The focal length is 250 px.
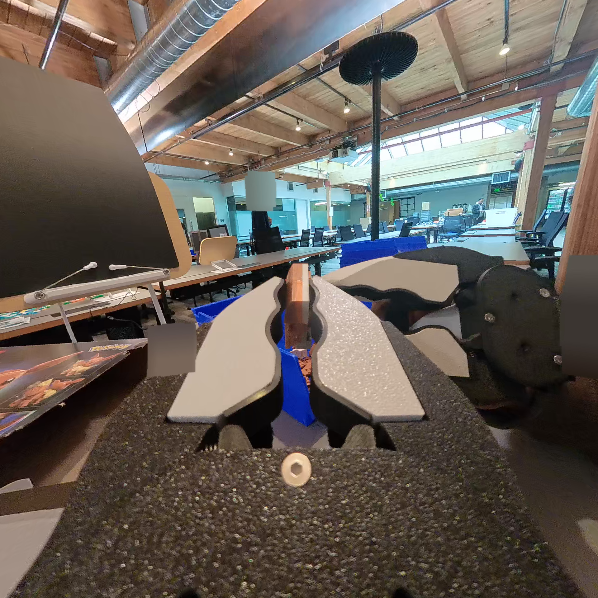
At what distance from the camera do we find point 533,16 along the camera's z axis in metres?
3.22

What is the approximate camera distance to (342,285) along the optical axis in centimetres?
15.1

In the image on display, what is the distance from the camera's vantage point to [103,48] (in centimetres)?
321.4

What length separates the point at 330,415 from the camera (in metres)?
0.07

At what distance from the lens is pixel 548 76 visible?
4030 millimetres

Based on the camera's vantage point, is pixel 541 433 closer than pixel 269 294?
No

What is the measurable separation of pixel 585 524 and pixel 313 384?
28.1 cm

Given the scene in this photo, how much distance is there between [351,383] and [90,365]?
387 millimetres

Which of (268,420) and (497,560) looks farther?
(268,420)

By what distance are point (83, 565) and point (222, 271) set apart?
2035 millimetres

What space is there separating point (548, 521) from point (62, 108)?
0.87 meters

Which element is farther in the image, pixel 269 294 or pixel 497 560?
pixel 269 294

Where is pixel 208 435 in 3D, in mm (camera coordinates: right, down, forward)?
(-22, 33, 61)

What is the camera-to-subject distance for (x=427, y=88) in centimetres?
462.2

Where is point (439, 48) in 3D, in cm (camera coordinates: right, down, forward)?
(203.6, -362.4, 362.4)

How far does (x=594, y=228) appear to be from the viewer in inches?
46.38

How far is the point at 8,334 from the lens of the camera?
3.729ft

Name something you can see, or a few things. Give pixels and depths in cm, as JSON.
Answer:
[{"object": "blue bin", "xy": [296, 385], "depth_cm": 27.9}, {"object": "black panel", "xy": [64, 194], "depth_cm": 43.1}, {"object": "printed picture box", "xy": [48, 372], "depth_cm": 31.5}]
